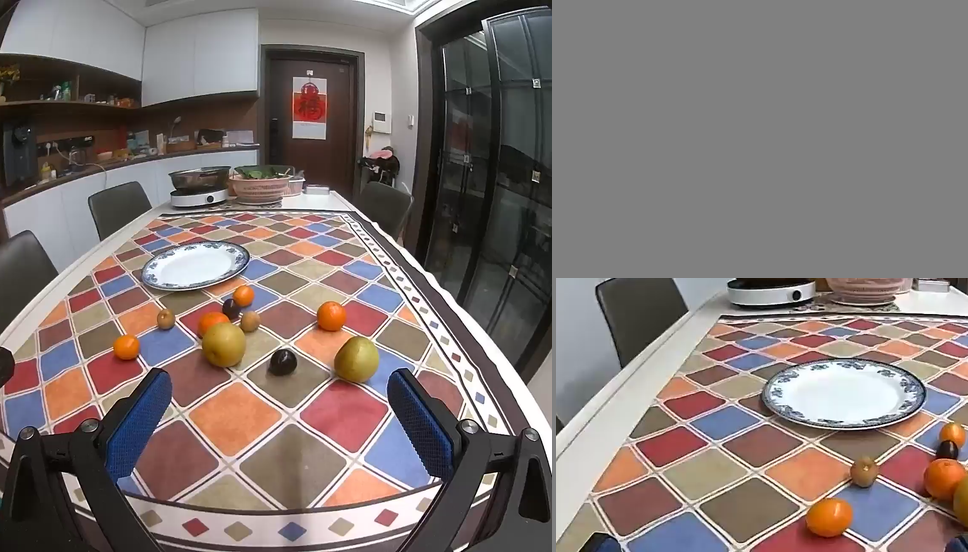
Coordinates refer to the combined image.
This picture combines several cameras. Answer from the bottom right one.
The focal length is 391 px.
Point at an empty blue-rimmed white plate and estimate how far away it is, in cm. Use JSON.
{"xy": [843, 394], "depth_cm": 52.7}
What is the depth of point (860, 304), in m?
0.990
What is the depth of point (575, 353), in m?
1.217
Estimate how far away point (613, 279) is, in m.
0.986
